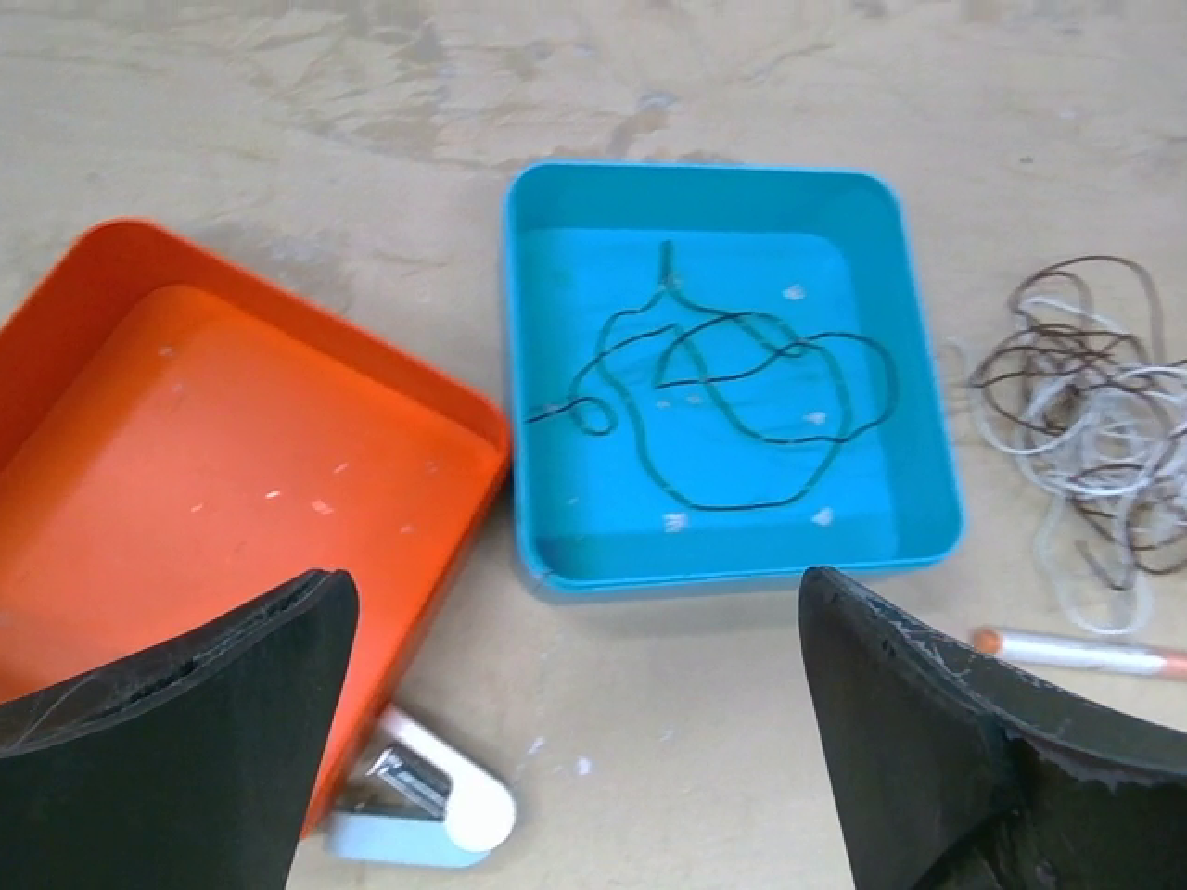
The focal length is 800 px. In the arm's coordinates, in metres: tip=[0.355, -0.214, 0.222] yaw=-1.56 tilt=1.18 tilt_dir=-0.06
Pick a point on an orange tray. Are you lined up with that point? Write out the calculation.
Orange tray: at (184, 444)
Going straight down, the gripper lands at: (505, 668)
Offset right in the picture: about -0.142 m
Offset up in the picture: about 0.089 m
Picture right, in the arm's axes = (cos(yaw), sin(yaw)) = (cos(-1.56), sin(-1.56)) = (0.011, -1.000)
Picture up, in the arm's axes = (-sin(yaw), cos(yaw)) = (1.000, 0.011)
Move = offset right * picture right + offset up * picture up = -0.142 * (0.011, -1.000) + 0.089 * (1.000, 0.011) = (0.087, 0.143) m
New position = tip + move = (0.355, -0.214) + (0.087, 0.143) = (0.442, -0.071) m
Distance to move = sqrt(0.087^2 + 0.143^2) = 0.167 m
Lined up (within 0.02 m)? 0.167 >= 0.02, so no
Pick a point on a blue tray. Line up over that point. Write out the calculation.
Blue tray: at (785, 240)
Going straight down, the gripper lands at: (505, 668)
Offset right in the picture: about 0.132 m
Offset up in the picture: about 0.219 m
Picture right, in the arm's axes = (cos(yaw), sin(yaw)) = (cos(-1.56), sin(-1.56)) = (0.011, -1.000)
Picture up, in the arm's axes = (-sin(yaw), cos(yaw)) = (1.000, 0.011)
Move = offset right * picture right + offset up * picture up = 0.132 * (0.011, -1.000) + 0.219 * (1.000, 0.011) = (0.220, -0.130) m
New position = tip + move = (0.355, -0.214) + (0.220, -0.130) = (0.575, -0.344) m
Distance to move = sqrt(0.220^2 + (-0.130)^2) = 0.256 m
Lined up before moving (within 0.02 m)? 0.256 >= 0.02, so no
